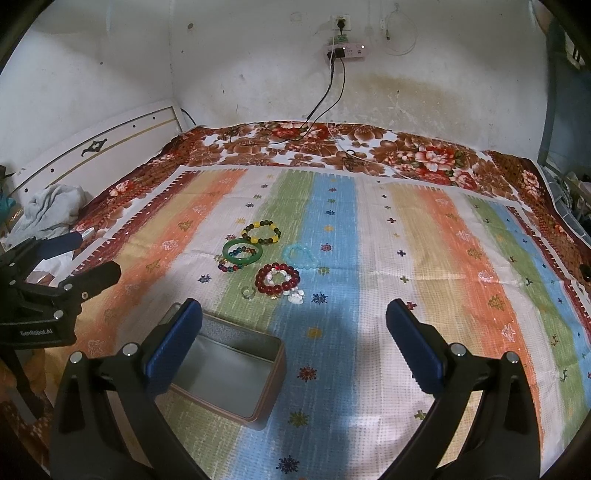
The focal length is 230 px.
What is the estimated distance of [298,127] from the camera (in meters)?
0.973

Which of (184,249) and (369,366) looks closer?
(369,366)

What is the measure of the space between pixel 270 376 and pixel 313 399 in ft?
0.237

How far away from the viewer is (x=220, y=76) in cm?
92.4

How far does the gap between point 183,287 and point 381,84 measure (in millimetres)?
1058

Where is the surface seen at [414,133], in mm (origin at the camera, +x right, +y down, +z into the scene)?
(555, -493, 877)

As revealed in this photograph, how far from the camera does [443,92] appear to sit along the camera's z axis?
0.705 meters

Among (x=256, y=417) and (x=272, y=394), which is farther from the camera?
(x=272, y=394)

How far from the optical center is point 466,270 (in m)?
0.345

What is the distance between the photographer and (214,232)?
0.459m

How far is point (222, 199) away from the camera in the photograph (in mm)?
565

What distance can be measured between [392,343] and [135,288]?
0.421m

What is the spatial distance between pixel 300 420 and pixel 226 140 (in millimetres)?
1037

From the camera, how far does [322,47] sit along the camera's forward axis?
74.1 centimetres

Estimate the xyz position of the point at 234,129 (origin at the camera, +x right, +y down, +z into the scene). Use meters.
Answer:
(-0.311, -0.557, 1.031)

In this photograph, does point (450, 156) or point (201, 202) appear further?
point (450, 156)

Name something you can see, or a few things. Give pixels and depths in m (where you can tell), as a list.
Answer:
- empty open metal tin [225, 373]: 0.228 m
- small clear ring [248, 294]
- power strip [347, 50]: 0.699 m
- green bangle [242, 252]

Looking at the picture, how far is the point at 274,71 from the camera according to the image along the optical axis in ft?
2.840
